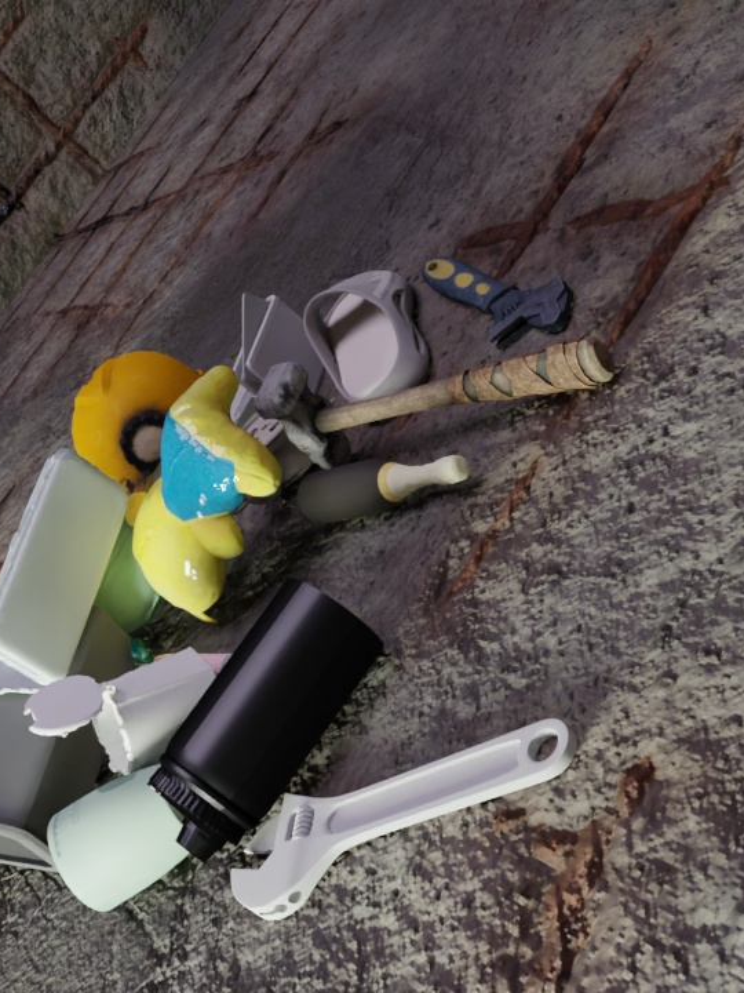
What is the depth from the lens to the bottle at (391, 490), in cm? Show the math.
Edge pixels: (294, 505), (469, 465)
Real span across the view ≈ 14.5 cm
Span in the image = √((469 - 294)² + (505 - 465)²) = 180 px
Focal length ≈ 1260 px
Distance from the camera = focal length × real span / span in the image = 1260 × 14.5 / 180 = 101.5 cm
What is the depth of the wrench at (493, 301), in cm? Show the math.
Edge pixels: (422, 273), (573, 300)
Real span across the view ≈ 13.6 cm
Span in the image = √((573 - 422)² + (300 - 273)²) = 153 px
Distance from the camera = focal length × real span / span in the image = 1260 × 13.6 / 153 = 112.0 cm
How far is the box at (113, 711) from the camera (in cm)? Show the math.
Edge pixels: (25, 704), (228, 658)
Real span across the view ≈ 16.5 cm
Span in the image = √((228 - 25)² + (704 - 658)²) = 208 px
Distance from the camera = focal length × real span / span in the image = 1260 × 16.5 / 208 = 100.0 cm
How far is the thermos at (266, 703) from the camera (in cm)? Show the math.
Edge pixels: (346, 608), (178, 841)
Real span across the view ≈ 20.6 cm
Span in the image = √((346 - 178)² + (841 - 608)²) = 287 px
Distance from the camera = focal length × real span / span in the image = 1260 × 20.6 / 287 = 90.4 cm
